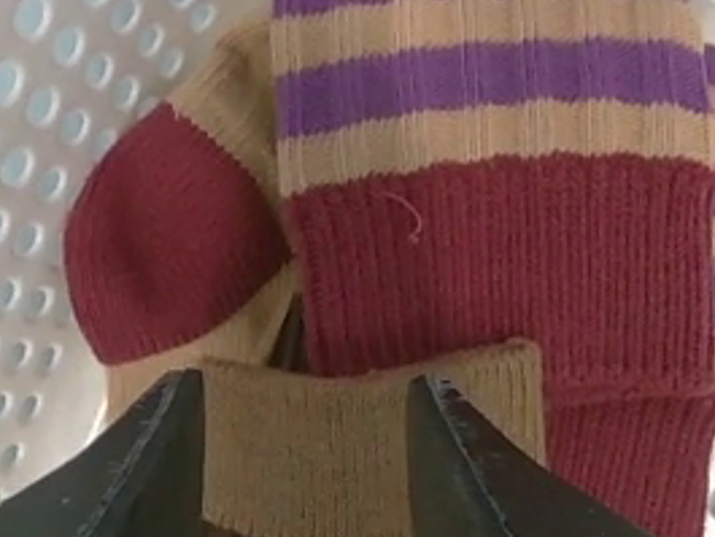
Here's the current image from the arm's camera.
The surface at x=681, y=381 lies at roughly 7.2 inches from the camera.
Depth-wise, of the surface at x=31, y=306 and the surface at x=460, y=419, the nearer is the surface at x=460, y=419.
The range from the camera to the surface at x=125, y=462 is 4.2 inches.
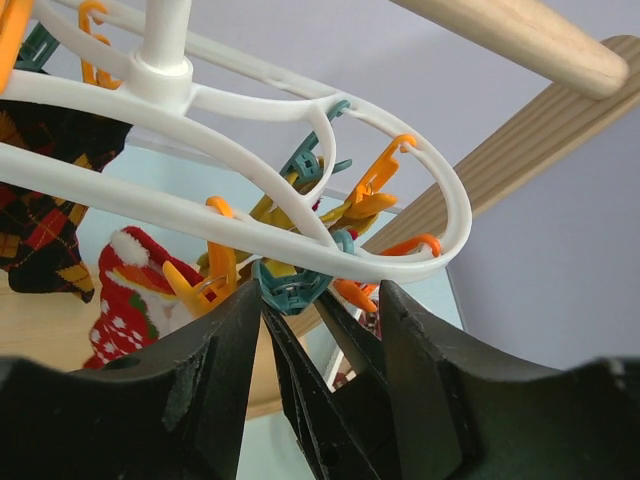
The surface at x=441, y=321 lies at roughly 4.0 inches from the camera.
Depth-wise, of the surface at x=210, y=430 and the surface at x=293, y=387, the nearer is the surface at x=210, y=430.
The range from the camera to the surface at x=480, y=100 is 28.7 inches.
